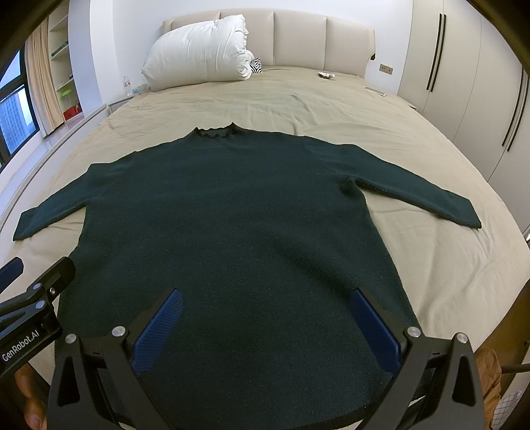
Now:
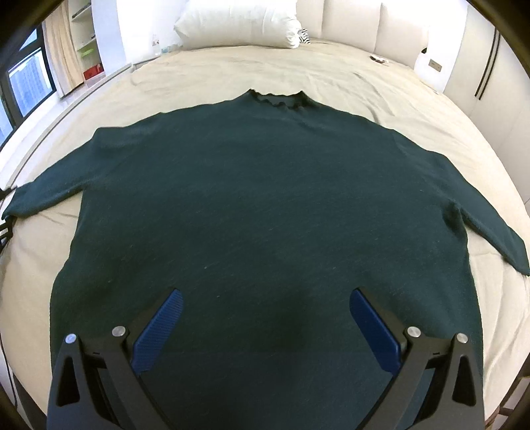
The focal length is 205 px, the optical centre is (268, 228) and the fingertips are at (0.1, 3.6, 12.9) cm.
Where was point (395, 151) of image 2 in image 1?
[301, 152]
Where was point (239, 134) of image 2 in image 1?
[184, 162]
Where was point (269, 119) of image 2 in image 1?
[206, 148]
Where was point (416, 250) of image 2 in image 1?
[302, 211]
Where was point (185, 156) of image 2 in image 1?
[151, 179]
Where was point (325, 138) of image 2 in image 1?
[242, 154]
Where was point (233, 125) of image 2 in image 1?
[181, 156]
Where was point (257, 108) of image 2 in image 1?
[199, 142]
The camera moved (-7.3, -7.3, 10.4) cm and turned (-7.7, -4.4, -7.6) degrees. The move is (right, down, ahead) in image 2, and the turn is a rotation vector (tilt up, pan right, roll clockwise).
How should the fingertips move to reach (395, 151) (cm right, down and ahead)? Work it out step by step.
Same point in image 1: (301, 152)
Lens distortion: too large to triangulate
Depth by eye ≈ 23.6 cm
Right of the camera ≈ 18.2 cm
Down from the camera ≈ -11.0 cm
Offset = (right, down, depth) - fingertips = (18.2, -11.0, 23.6) - (0.1, 3.6, 12.9) = (18.1, -14.6, 10.7) cm
Would the fingertips close on that exact spot? no
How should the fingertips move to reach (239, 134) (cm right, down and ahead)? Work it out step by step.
Same point in image 1: (184, 162)
Lens distortion: too large to triangulate
Depth by eye ≈ 23.2 cm
Right of the camera ≈ -3.6 cm
Down from the camera ≈ -11.6 cm
Offset = (right, down, depth) - fingertips = (-3.6, -11.6, 23.2) - (0.1, 3.6, 12.9) = (-3.7, -15.2, 10.3) cm
Would the fingertips close on that exact spot? no
